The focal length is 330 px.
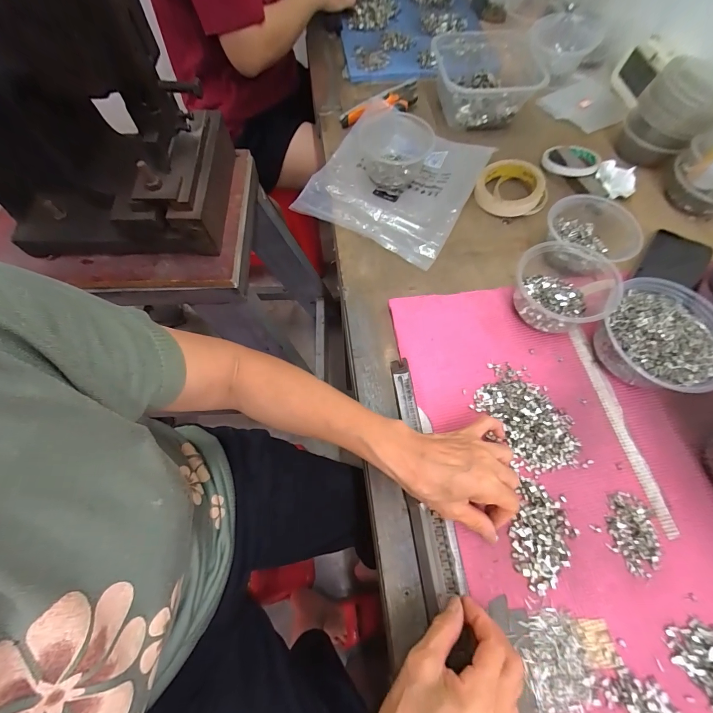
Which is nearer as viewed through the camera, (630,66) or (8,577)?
(8,577)

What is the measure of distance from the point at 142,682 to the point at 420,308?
0.43 metres

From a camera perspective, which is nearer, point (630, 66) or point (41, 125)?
point (41, 125)

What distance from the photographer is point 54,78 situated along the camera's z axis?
0.35 meters

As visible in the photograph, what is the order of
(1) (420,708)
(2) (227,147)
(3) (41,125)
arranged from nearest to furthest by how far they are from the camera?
(1) (420,708) < (3) (41,125) < (2) (227,147)

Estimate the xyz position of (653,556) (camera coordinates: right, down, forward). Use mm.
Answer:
(289, 195, 326)

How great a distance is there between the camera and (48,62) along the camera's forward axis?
0.33m

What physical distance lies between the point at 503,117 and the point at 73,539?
772 millimetres

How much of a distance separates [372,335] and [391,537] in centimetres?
23.4

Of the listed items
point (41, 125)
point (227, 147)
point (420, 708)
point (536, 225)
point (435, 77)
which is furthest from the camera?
point (435, 77)

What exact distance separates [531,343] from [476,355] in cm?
7.3

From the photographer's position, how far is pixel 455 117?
59.3 centimetres

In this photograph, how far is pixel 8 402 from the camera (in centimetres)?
17.6

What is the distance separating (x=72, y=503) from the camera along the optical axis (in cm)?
20.2

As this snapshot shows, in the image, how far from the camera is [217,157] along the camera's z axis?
57.2cm

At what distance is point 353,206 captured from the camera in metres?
0.52

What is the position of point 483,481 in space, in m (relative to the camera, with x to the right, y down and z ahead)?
(0.110, 0.109, 0.291)

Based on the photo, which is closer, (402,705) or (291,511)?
(402,705)

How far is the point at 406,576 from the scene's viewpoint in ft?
1.09

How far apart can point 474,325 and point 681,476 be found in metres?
0.27

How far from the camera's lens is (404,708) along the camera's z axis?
0.763 ft

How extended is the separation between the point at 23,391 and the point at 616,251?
0.63 metres

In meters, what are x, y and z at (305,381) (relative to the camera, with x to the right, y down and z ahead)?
(-0.053, 0.026, 0.350)
